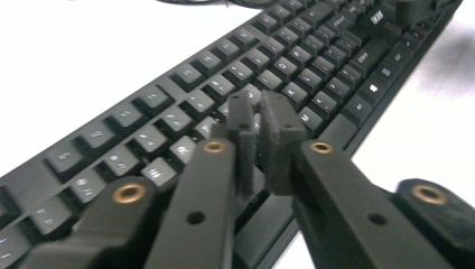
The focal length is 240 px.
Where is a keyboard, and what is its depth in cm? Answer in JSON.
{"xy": [304, 53], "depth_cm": 18.4}
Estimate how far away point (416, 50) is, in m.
0.209
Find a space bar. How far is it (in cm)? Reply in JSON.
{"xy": [258, 235], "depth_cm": 12.0}
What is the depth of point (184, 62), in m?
0.170
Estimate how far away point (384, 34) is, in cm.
21.6
